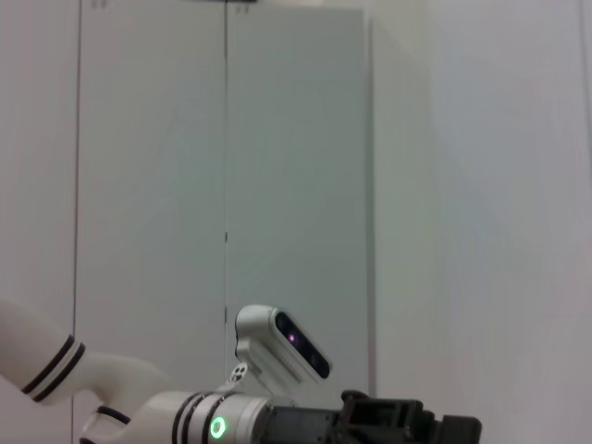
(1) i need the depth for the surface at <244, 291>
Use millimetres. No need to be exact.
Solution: 1158
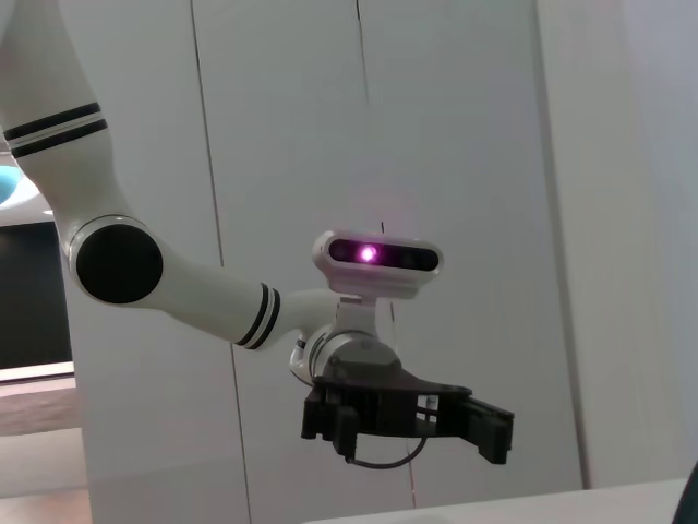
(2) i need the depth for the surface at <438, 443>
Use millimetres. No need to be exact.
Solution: 1465
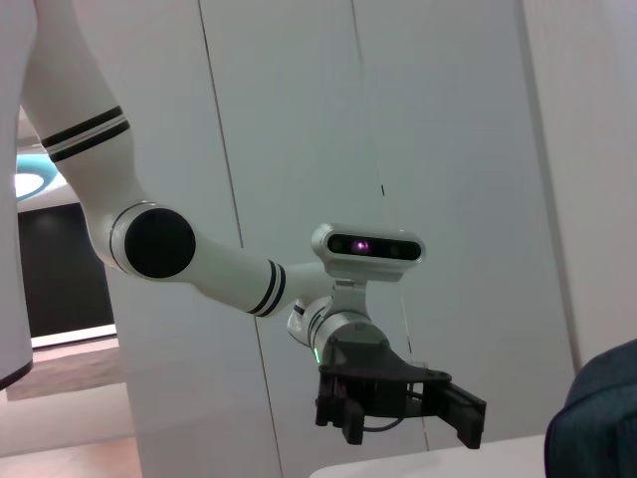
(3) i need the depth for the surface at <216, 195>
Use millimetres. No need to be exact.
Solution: 1513
